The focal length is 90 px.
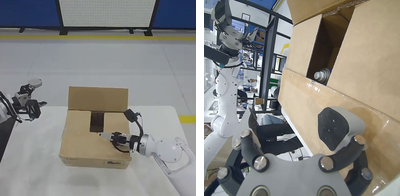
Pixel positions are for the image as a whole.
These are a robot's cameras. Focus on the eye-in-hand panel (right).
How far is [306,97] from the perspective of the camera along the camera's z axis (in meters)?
0.193

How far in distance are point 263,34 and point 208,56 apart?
4225mm

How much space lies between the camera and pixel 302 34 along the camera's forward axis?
21.1 cm

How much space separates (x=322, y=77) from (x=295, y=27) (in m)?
0.159

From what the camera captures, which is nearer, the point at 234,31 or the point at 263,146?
the point at 234,31

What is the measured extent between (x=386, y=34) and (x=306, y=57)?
0.463ft

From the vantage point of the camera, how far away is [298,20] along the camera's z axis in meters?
0.214

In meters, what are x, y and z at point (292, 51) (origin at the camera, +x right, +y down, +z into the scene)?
(-0.030, -0.131, 0.252)

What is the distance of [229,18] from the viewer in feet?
2.034

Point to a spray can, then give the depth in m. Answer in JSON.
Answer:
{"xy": [321, 74], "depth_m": 0.205}

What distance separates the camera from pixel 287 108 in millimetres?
260

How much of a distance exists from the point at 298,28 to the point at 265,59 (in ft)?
2.696

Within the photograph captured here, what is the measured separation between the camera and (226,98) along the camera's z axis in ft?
1.191

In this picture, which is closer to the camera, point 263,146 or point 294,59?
point 294,59

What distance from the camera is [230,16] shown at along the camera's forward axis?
61.8cm

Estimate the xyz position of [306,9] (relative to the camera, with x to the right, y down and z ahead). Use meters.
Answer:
(0.009, -0.185, 0.175)

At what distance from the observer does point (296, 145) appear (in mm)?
1045

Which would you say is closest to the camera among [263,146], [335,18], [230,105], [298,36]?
[335,18]
